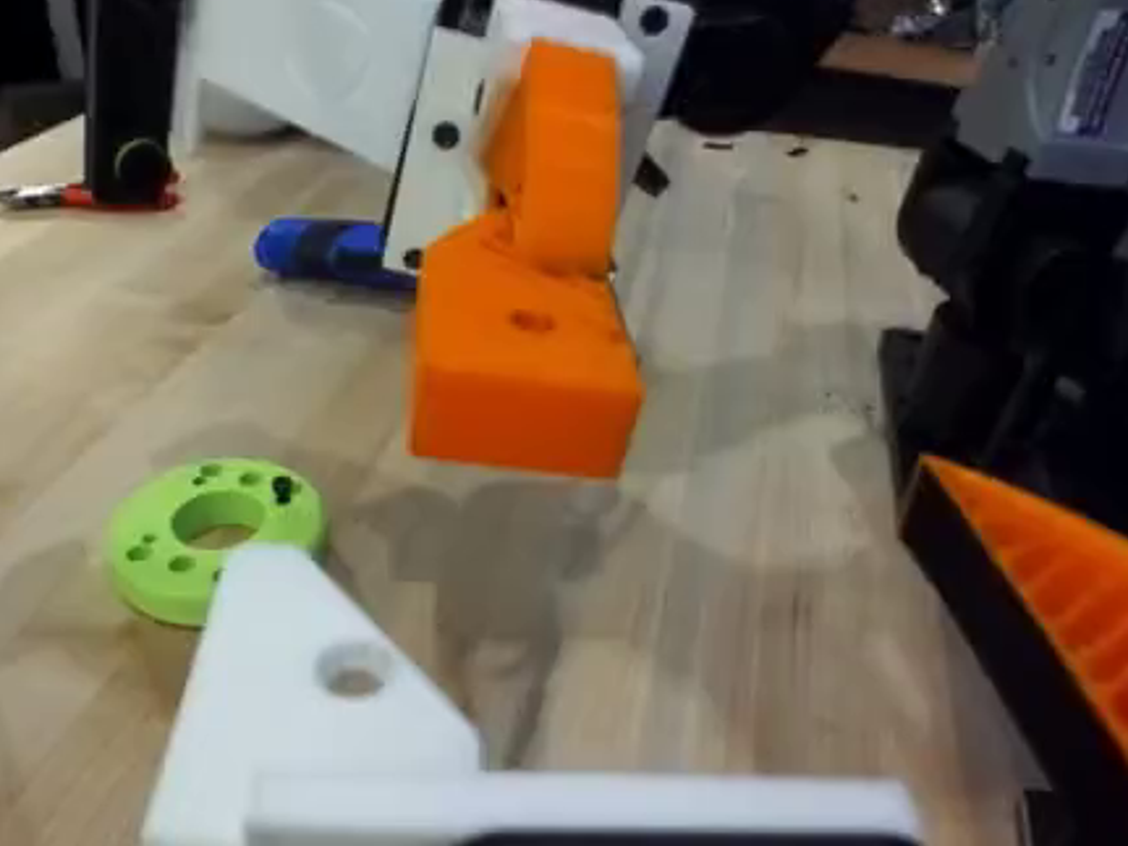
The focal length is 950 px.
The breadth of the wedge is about 3.7cm.
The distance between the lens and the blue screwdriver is 59.9cm.
